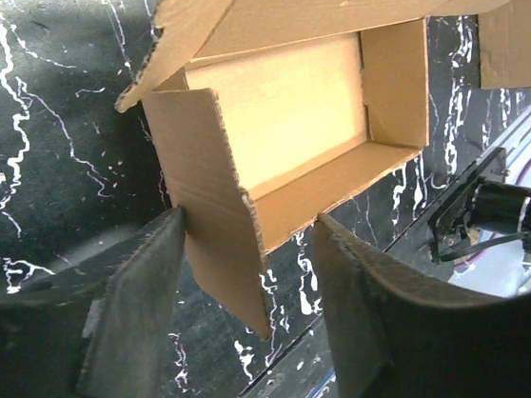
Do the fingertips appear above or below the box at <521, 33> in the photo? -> below
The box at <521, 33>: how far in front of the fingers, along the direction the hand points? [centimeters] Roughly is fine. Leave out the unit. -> 28
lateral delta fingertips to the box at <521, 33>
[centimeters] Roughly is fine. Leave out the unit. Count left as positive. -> -28
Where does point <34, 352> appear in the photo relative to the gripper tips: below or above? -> below
